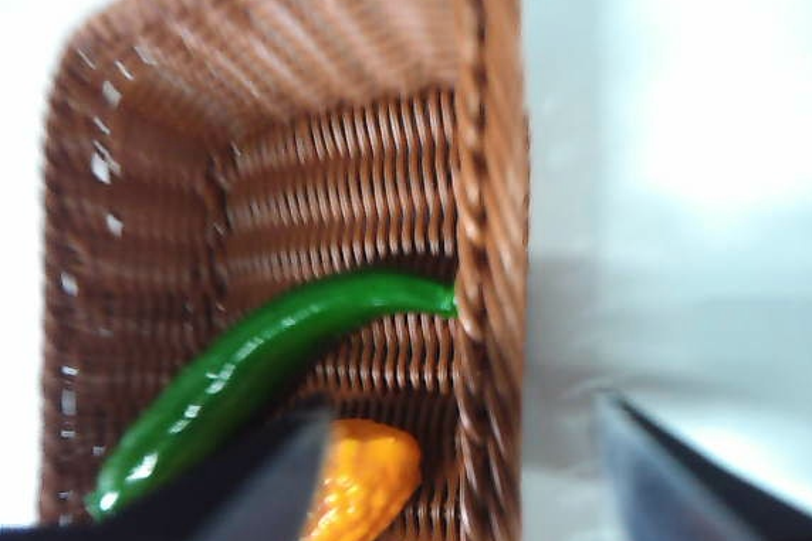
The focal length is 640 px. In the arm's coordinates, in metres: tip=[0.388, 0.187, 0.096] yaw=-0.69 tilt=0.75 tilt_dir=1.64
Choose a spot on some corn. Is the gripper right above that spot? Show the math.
Corn: at (348, 499)
Where the gripper would land: (464, 407)
Error right in the image ≈ 0.012 m, ignoring height (the point only appears left of the landing spot because of the viewpoint)
Error up in the image ≈ -0.011 m
Image right, in the arm's axes = (cos(yaw), sin(yaw)) = (cos(-0.69), sin(-0.69)) = (0.771, -0.637)
Image up, in the arm's axes = (-sin(yaw), cos(yaw)) = (0.637, 0.771)
Move = error right * image right + error up * image up = 0.012 * (0.771, -0.637) + (-0.011) * (0.637, 0.771) = (0.002, -0.016) m
Target = tip + move = (0.388, 0.187) + (0.002, -0.016) = (0.390, 0.171) m
Distance to move = sqrt(0.002^2 + (-0.016)^2) = 0.016 m
Lined up (within 0.02 m)? 0.016 < 0.02, so yes
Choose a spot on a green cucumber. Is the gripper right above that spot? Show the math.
Green cucumber: at (254, 369)
Where the gripper would land: (464, 407)
Error right in the image ≈ -0.106 m
Error up in the image ≈ 0.008 m
Image right, in the arm's axes = (cos(yaw), sin(yaw)) = (cos(-0.69), sin(-0.69)) = (0.771, -0.637)
Image up, in the arm's axes = (-sin(yaw), cos(yaw)) = (0.637, 0.771)
Move = error right * image right + error up * image up = -0.106 * (0.771, -0.637) + 0.008 * (0.637, 0.771) = (-0.077, 0.074) m
Target = tip + move = (0.388, 0.187) + (-0.077, 0.074) = (0.311, 0.261) m
Distance to move = sqrt((-0.077)^2 + 0.074^2) = 0.107 m
Lined up (within 0.02 m)? 0.107 >= 0.02, so no
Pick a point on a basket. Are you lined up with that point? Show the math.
Basket: at (284, 159)
Where the gripper would land: (464, 407)
Error right in the image ≈ -0.122 m
Error up in the image ≈ 0.091 m
Image right, in the arm's axes = (cos(yaw), sin(yaw)) = (cos(-0.69), sin(-0.69)) = (0.771, -0.637)
Image up, in the arm's axes = (-sin(yaw), cos(yaw)) = (0.637, 0.771)
Move = error right * image right + error up * image up = -0.122 * (0.771, -0.637) + 0.091 * (0.637, 0.771) = (-0.036, 0.148) m
Target = tip + move = (0.388, 0.187) + (-0.036, 0.148) = (0.352, 0.335) m
Distance to move = sqrt((-0.036)^2 + 0.148^2) = 0.152 m
Lined up (within 0.02 m)? 0.152 >= 0.02, so no
